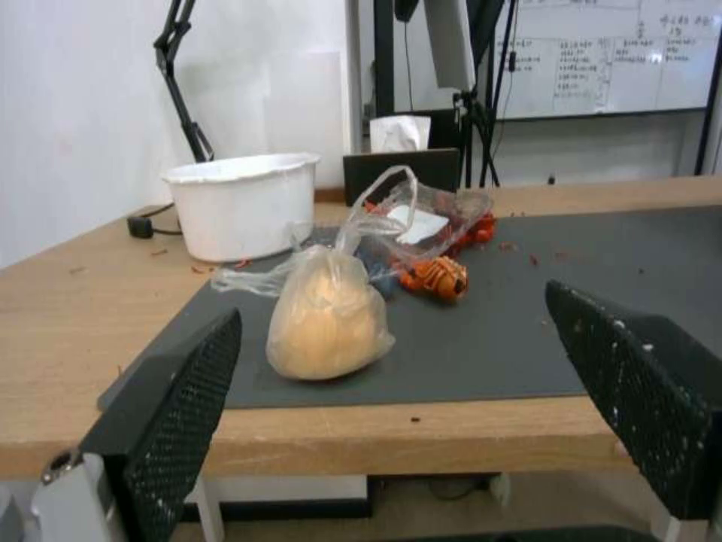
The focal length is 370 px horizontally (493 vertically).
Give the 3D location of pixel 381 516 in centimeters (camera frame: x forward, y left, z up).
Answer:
(116.5, -7.5, -57.5)

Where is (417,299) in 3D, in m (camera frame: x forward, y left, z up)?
(0.378, -0.061, -0.019)

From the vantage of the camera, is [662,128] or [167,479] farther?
[662,128]

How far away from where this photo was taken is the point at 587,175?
8.955ft

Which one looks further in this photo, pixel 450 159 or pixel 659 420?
pixel 450 159

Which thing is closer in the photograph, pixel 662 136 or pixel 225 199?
pixel 225 199

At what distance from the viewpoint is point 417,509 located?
46.35 inches

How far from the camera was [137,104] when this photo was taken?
2.689ft

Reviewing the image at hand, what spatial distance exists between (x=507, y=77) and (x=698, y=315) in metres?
2.361

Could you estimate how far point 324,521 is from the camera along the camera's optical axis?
3.827 feet

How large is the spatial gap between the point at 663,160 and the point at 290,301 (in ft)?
11.271

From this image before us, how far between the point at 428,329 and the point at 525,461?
0.123m

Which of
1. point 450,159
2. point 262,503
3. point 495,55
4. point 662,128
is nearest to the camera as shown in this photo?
point 450,159

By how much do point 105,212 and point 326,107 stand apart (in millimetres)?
578

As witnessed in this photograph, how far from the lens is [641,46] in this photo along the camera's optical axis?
228.8 centimetres

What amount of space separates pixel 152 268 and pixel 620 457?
54.5cm

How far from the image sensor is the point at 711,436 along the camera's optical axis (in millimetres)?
65

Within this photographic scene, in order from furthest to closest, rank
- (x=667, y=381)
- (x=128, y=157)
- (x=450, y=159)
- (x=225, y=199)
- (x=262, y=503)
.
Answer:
(x=262, y=503), (x=128, y=157), (x=450, y=159), (x=225, y=199), (x=667, y=381)

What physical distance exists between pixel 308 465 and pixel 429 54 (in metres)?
2.565

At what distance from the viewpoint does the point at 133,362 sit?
31.5 centimetres

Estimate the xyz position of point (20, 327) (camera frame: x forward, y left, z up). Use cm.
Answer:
(38.8, 35.9, -4.1)

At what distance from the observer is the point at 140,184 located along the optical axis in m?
0.866

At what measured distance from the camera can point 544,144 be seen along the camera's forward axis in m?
2.672
